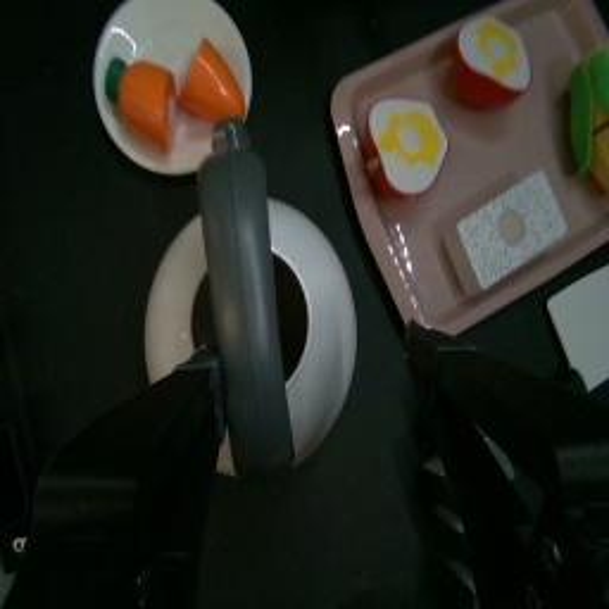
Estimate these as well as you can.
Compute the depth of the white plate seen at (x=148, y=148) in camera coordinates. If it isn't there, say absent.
~29 centimetres.

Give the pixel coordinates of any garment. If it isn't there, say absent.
absent

